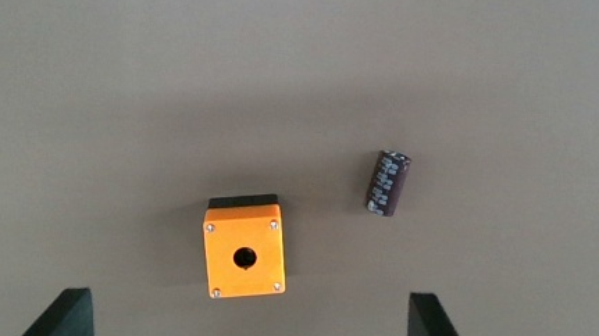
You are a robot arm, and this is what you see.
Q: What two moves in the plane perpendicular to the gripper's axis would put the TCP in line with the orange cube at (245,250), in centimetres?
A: 3.1 cm left, then 11.9 cm down.
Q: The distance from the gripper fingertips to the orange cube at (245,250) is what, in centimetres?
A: 37.2 cm.
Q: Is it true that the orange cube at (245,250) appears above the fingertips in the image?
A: Yes.
